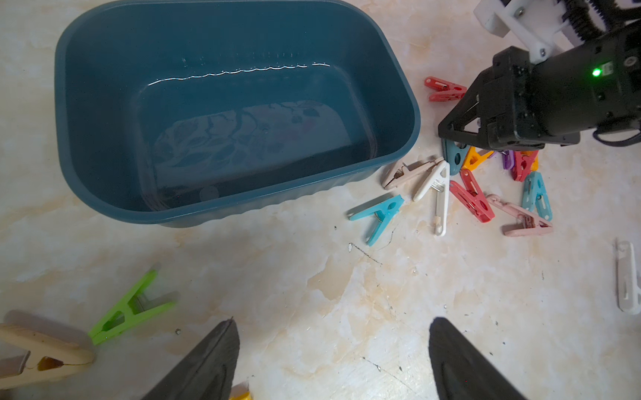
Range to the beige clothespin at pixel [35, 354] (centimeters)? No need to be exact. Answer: approximately 16cm
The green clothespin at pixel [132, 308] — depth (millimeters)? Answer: approximately 176mm
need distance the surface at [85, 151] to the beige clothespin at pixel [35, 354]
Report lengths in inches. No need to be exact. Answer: approximately 5in
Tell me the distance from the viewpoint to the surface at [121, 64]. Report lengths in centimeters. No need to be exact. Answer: approximately 21cm
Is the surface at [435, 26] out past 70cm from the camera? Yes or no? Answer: no
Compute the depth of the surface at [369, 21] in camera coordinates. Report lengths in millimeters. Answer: approximately 231mm
